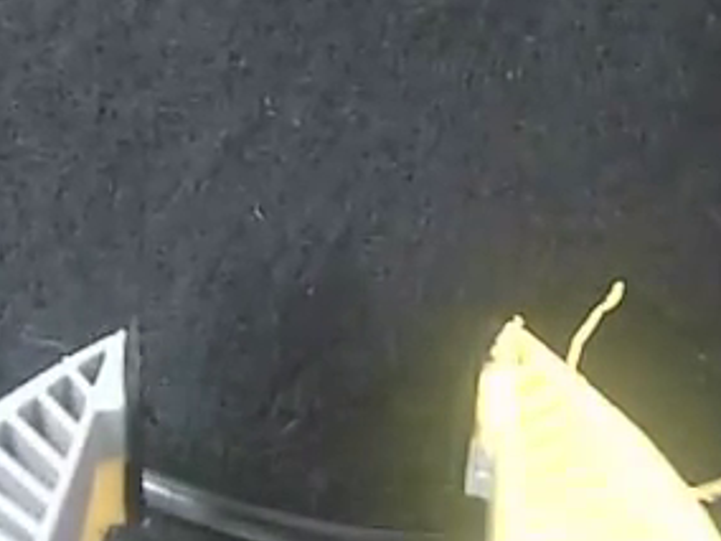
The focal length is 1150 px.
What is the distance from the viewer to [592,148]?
15.7 centimetres

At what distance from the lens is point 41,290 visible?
15.1 centimetres

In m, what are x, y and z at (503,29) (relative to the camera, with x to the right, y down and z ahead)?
(0.020, -0.033, 0.159)

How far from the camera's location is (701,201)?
0.157 meters

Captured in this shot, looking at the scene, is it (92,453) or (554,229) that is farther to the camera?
(554,229)

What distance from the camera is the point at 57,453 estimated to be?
10.7 cm

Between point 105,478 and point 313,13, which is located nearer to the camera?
point 105,478

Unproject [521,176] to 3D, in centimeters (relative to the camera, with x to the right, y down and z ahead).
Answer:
(2.1, -1.3, 15.6)

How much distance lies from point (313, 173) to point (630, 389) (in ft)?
0.162

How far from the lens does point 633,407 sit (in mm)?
153

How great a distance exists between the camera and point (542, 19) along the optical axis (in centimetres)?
16.0

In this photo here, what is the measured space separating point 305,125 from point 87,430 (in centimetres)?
6.1

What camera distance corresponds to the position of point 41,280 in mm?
151

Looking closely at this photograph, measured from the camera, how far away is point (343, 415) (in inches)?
5.92

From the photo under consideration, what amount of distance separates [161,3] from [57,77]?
18 mm

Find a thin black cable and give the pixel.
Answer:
(283,527)

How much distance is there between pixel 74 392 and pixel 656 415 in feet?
0.248

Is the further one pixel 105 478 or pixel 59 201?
pixel 59 201
